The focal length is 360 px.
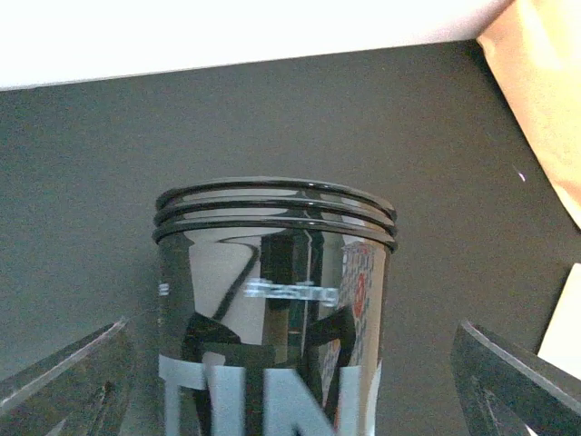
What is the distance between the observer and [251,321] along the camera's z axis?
0.275ft

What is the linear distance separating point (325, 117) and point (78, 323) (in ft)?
0.568

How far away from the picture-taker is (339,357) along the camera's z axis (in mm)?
88

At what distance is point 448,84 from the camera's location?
0.299 meters

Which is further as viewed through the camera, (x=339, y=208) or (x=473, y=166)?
(x=473, y=166)

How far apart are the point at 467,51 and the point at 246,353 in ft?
1.179

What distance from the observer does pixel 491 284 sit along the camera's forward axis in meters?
0.236

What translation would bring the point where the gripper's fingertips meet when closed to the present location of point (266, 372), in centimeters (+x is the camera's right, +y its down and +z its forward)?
(-0.6, 0.2, -1.4)

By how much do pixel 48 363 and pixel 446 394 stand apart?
191 millimetres

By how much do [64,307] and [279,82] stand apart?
0.167 meters

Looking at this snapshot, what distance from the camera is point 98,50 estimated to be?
0.163m

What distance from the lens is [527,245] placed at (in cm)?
26.6

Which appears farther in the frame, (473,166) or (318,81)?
(473,166)

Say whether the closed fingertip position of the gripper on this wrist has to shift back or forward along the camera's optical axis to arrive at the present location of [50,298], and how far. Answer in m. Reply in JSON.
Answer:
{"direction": "forward", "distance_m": 0.039}

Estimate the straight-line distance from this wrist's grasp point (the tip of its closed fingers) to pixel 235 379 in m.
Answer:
0.020

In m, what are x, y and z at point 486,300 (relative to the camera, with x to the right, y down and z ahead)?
(0.126, 0.051, 0.228)

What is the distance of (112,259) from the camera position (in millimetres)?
148

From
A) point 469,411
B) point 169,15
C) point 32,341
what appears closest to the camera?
point 469,411

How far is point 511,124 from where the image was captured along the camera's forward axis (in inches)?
12.51

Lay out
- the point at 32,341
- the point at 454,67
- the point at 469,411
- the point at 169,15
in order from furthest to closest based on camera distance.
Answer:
the point at 454,67
the point at 169,15
the point at 32,341
the point at 469,411

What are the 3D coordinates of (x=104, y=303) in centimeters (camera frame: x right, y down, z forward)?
(-7.5, 3.3, 14.2)

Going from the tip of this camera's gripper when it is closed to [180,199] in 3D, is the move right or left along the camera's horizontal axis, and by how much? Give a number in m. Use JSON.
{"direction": "left", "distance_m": 0.030}

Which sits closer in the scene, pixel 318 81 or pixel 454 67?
pixel 318 81

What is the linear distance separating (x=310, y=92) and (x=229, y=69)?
53 millimetres

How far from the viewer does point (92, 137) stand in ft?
0.532

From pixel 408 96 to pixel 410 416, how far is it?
215mm

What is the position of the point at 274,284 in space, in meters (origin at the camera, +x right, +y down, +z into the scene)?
(-0.004, 0.015, 0.085)
